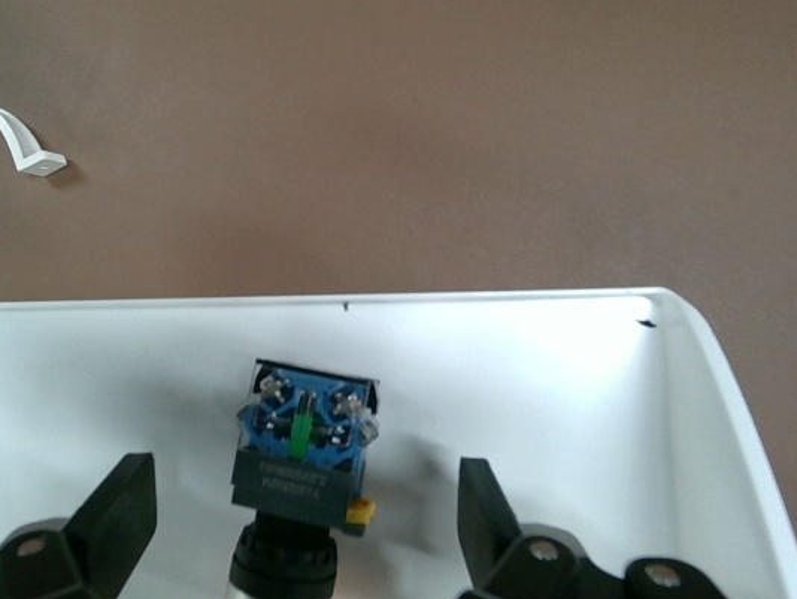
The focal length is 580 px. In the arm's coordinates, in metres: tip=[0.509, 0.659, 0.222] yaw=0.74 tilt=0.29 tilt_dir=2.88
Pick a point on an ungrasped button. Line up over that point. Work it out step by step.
Ungrasped button: pixel (303, 457)
Going straight down, the gripper lands at: (311, 474)
Offset right in the image ≈ -0.002 m
Offset up in the image ≈ 0.006 m
Image right, in the arm's axes = (cos(yaw), sin(yaw)) = (cos(0.74), sin(0.74)) = (0.738, 0.674)
Image up, in the arm's axes = (-sin(yaw), cos(yaw)) = (-0.674, 0.738)
Move = offset right * image right + offset up * image up = -0.002 * (0.738, 0.674) + 0.006 * (-0.674, 0.738) = (-0.006, 0.003) m
Target = tip + move = (0.509, 0.659) + (-0.006, 0.003) = (0.503, 0.662) m
Length of the move = sqrt((-0.006)^2 + 0.003^2) = 0.007 m
Lined up before the move (within 0.02 m)? 0.007 < 0.02, so yes
